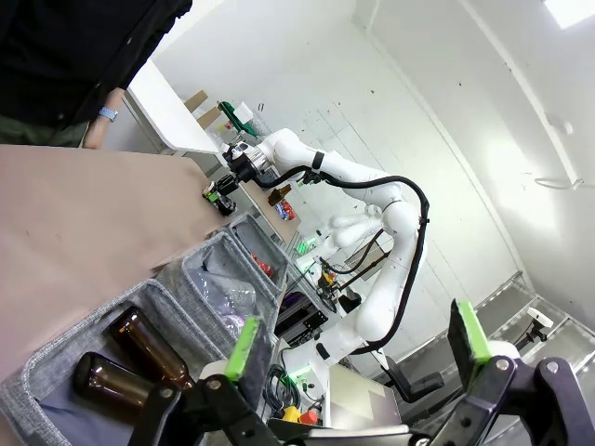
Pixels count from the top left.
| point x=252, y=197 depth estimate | 221 cm |
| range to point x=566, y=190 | 202 cm |
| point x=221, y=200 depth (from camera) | 108 cm |
